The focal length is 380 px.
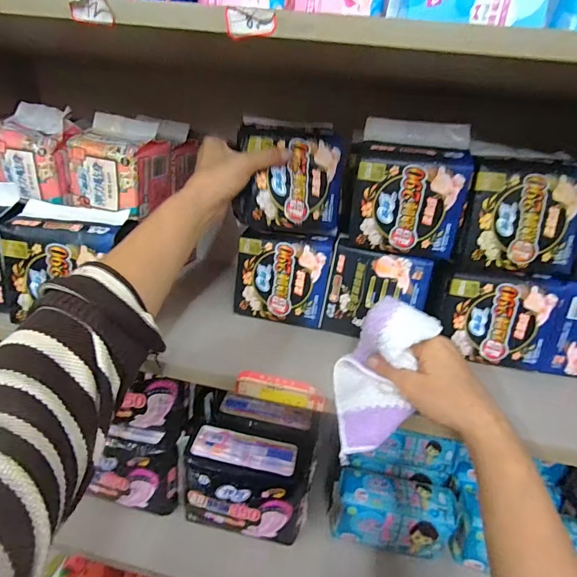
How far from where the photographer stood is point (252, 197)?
40.8 centimetres

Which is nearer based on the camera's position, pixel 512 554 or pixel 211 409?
pixel 512 554

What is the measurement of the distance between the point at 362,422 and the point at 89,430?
208 millimetres

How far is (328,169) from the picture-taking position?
0.426m

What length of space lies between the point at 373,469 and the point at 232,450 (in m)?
0.221

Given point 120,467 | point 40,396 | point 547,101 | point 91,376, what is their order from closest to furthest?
point 40,396
point 91,376
point 547,101
point 120,467

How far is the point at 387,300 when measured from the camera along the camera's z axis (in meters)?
0.373

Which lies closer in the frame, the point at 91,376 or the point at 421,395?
the point at 91,376

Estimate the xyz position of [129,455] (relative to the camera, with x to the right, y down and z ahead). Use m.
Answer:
(-0.214, 0.221, 0.532)

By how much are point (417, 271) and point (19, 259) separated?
42.4 cm

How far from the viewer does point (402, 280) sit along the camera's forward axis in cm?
44.1

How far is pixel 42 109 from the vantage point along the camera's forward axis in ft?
1.528

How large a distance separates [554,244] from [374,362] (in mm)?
225

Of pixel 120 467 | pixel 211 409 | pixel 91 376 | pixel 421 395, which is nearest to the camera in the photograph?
pixel 91 376

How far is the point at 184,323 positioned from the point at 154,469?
0.219 metres

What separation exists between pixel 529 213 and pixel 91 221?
0.458m

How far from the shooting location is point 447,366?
1.112ft

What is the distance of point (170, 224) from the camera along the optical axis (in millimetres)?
342

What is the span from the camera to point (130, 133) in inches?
18.57

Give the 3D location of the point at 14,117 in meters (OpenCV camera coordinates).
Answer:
(-0.349, -0.220, 0.469)

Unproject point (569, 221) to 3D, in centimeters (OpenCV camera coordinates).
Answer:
(28.6, -7.0, 38.8)

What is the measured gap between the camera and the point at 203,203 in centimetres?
37.2

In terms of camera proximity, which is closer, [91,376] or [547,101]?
[91,376]
